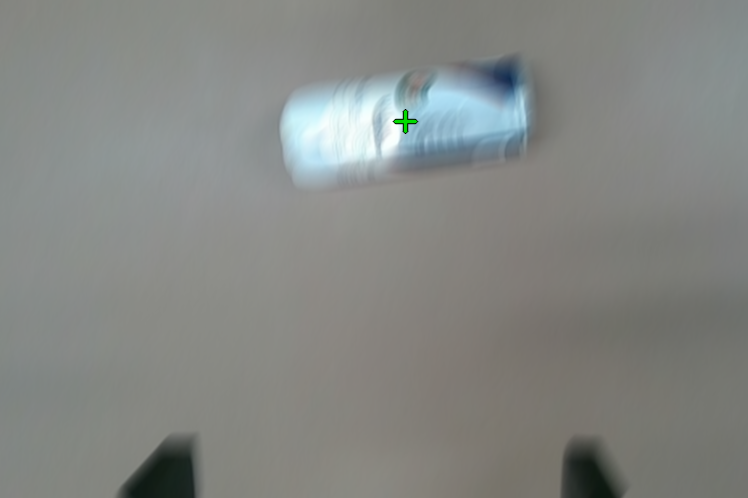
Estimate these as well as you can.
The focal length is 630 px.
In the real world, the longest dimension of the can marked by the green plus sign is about 8.2in.
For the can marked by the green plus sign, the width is 2.7in.
